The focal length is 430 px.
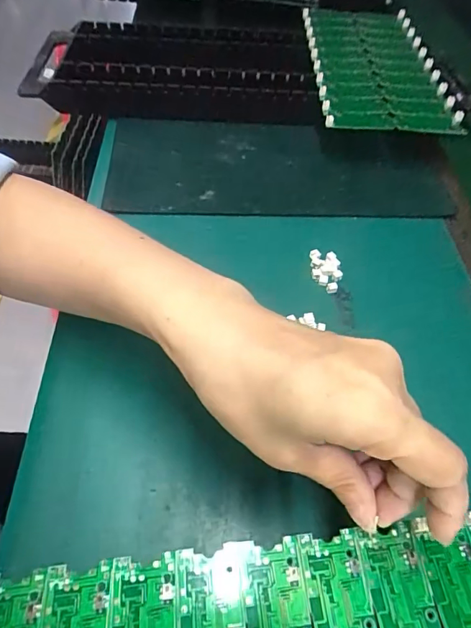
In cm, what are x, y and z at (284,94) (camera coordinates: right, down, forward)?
(4.9, -21.7, 42.0)

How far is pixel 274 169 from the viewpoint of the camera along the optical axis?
1.307ft

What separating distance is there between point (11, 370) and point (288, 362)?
1.036 metres

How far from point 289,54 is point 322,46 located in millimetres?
40

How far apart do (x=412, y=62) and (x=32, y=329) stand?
3.064 feet

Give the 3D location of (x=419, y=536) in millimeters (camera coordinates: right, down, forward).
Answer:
(82, 99, 195)

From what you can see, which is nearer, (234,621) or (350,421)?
(350,421)

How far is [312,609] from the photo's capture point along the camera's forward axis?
178 mm

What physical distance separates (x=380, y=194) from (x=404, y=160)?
4.8 cm

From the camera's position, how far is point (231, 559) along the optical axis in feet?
0.612

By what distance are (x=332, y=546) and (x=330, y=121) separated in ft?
1.100

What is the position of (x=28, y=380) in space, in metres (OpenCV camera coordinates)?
(-0.495, 0.158, 1.052)

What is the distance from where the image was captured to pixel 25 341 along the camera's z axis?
1035 mm

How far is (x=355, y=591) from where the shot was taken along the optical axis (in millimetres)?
182

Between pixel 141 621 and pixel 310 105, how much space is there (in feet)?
1.392

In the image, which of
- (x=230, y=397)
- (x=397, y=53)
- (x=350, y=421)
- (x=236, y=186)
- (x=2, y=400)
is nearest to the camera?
(x=350, y=421)

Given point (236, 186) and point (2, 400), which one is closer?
point (236, 186)

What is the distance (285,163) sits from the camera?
1.328 feet

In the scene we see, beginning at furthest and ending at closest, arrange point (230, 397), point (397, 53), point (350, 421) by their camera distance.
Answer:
point (397, 53)
point (230, 397)
point (350, 421)

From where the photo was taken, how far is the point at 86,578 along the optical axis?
181mm

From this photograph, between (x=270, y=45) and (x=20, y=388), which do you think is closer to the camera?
(x=270, y=45)

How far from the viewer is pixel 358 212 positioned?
0.370m

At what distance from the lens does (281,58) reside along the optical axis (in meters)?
0.482
